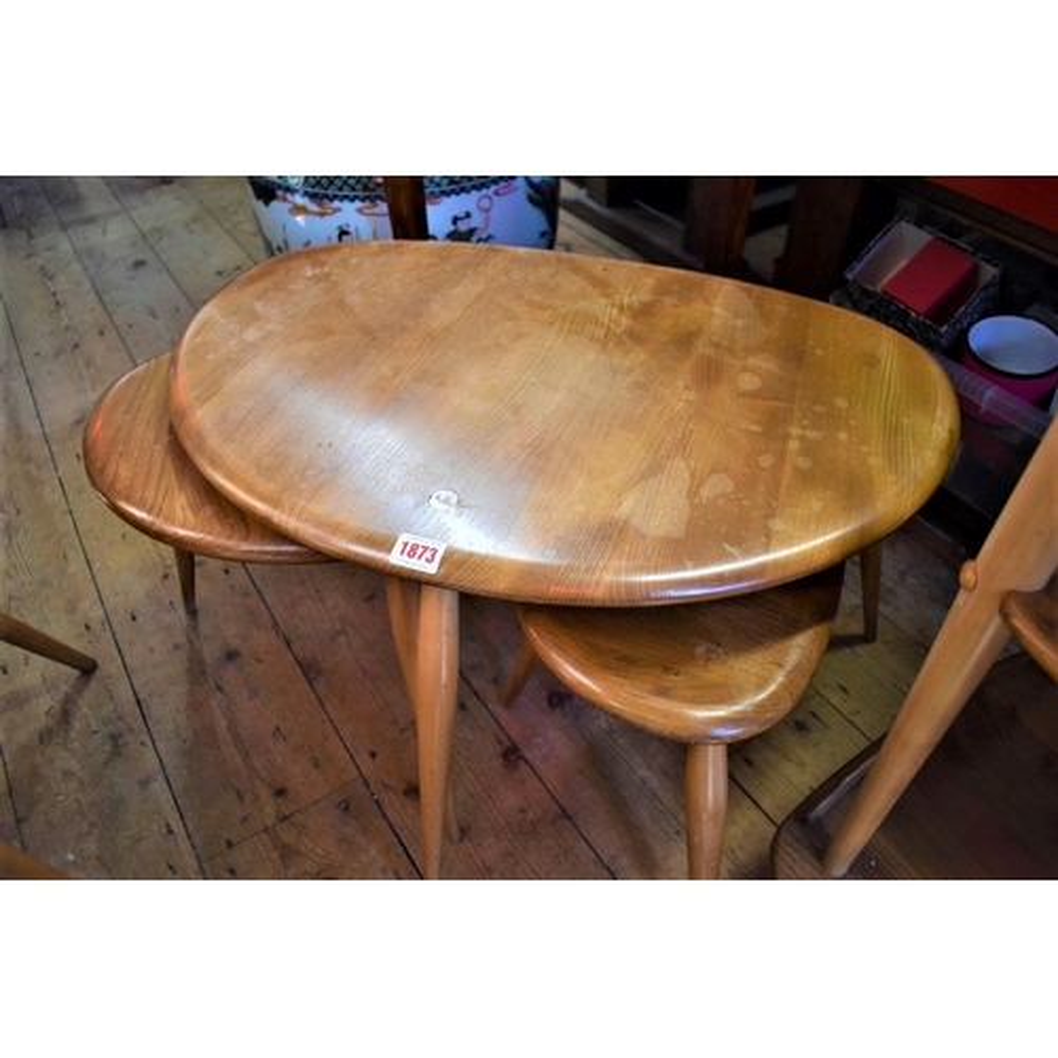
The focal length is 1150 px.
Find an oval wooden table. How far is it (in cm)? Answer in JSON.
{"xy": [551, 434], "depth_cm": 89.6}
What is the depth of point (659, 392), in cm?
93.0
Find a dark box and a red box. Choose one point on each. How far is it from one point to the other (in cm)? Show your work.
Dark box: pixel (894, 263), depth: about 133.6 cm
Red box: pixel (934, 282), depth: about 129.1 cm
Offset in the image plane: about 4.4 cm
Depth offset = 133.6 - 129.1 = 4.5 cm
Distance = sqrt(offset in the image plane^2 + depth offset^2) = sqrt(4.4^2 + 4.5^2) = 6.3 cm
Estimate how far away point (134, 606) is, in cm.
133.6
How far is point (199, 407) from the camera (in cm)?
92.7
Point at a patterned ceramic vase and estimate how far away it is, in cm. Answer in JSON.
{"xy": [371, 221], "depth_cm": 152.7}
